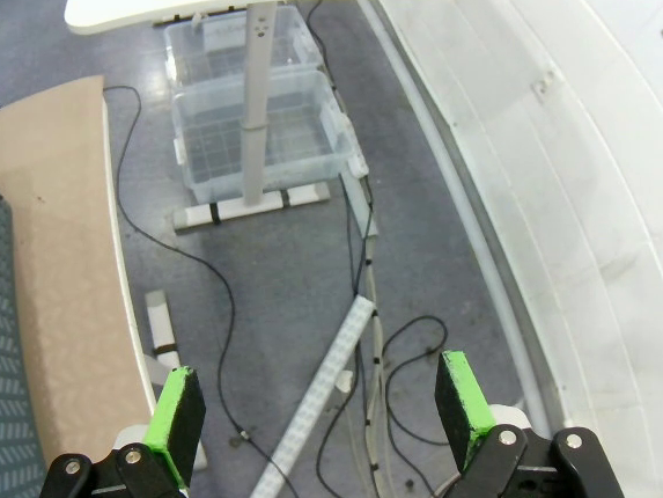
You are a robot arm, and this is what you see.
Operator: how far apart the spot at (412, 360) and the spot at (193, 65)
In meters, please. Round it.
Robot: roughly 1.3 meters
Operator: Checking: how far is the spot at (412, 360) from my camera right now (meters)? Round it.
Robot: About 1.2 meters.
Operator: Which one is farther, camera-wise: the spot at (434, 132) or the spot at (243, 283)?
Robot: The spot at (434, 132).
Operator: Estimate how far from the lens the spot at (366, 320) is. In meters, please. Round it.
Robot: 1.2 meters or so.
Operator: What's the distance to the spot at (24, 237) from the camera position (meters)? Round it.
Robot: It's roughly 0.3 meters from the lens.
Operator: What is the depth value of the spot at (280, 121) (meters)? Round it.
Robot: Somewhere near 1.4 meters.
